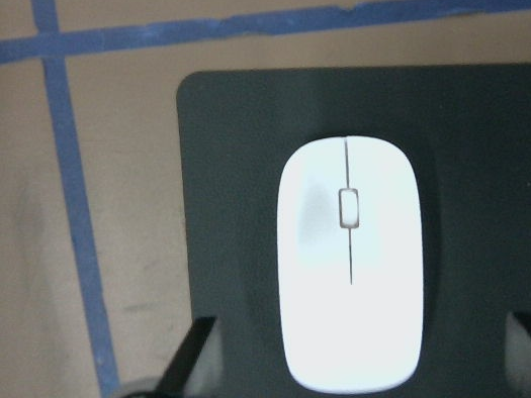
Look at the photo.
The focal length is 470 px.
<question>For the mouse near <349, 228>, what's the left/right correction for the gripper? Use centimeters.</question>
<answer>0.2 cm left to line up with the mouse near <349, 228>.</answer>
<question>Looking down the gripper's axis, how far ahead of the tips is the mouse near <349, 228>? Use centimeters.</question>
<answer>3.4 cm.</answer>
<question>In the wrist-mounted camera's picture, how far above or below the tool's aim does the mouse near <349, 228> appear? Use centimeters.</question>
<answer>That's 2.4 cm up, gripper frame.</answer>
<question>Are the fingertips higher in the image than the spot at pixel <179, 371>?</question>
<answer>Yes.</answer>
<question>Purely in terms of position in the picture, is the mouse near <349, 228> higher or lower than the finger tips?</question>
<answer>The mouse near <349, 228> is higher in the picture.</answer>
